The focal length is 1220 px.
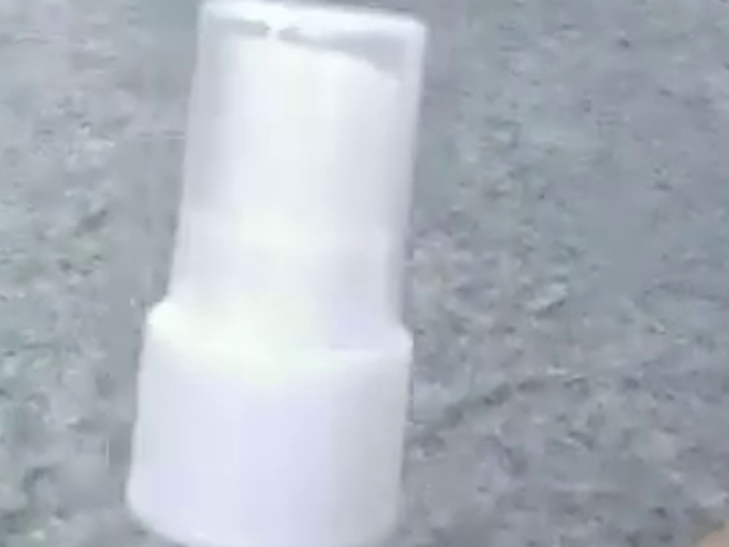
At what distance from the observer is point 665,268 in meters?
0.462

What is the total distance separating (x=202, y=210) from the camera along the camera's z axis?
10.3cm

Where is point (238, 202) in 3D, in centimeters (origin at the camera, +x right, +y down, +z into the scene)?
(-1.0, -0.6, 10.0)

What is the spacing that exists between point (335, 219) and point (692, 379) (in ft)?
1.128

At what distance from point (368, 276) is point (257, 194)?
0.011m

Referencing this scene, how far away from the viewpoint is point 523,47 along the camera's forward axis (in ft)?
1.827

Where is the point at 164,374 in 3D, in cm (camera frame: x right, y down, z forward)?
(-1.7, 0.9, 10.5)

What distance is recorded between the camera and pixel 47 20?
53.4 centimetres

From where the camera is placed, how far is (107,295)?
406 mm

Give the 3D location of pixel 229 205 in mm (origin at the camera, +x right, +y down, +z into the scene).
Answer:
(-11, -5, 100)

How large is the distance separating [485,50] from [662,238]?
13.1 cm

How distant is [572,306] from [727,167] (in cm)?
10.8

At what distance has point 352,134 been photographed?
0.099m

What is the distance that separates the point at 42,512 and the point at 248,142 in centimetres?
26.2

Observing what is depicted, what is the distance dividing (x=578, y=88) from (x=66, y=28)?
0.714 ft

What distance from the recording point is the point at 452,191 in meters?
0.484

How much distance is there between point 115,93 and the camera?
1.632 feet

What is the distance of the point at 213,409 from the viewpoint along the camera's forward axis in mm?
102
